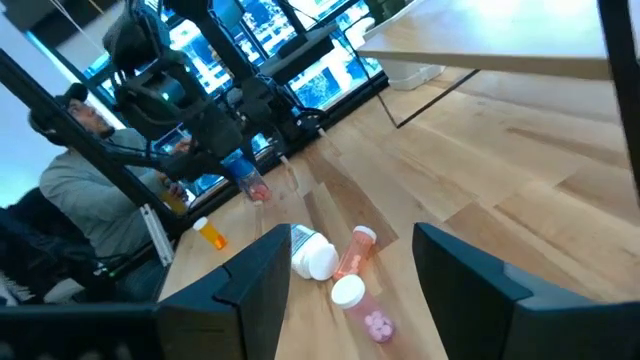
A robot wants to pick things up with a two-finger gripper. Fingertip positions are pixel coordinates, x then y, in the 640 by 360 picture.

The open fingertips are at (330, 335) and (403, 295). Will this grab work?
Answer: Yes

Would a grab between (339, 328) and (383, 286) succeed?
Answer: Yes

